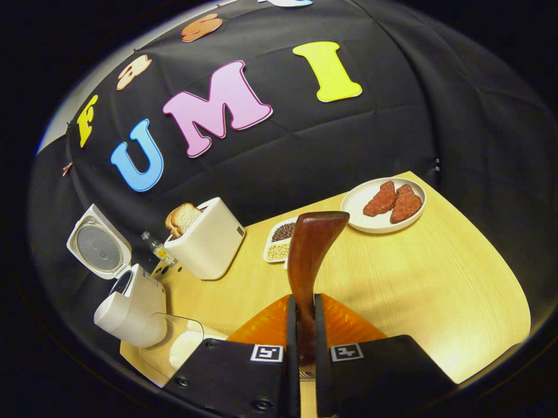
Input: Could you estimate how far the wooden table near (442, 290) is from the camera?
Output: 0.156 m.
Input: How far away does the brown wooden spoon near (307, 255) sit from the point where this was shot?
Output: 0.100 m.
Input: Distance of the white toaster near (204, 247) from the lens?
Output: 0.438 m.
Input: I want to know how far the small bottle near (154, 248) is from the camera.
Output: 0.633 m.
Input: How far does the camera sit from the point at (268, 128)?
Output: 0.561 m.
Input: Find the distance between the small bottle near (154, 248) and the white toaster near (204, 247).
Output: 0.393 m.
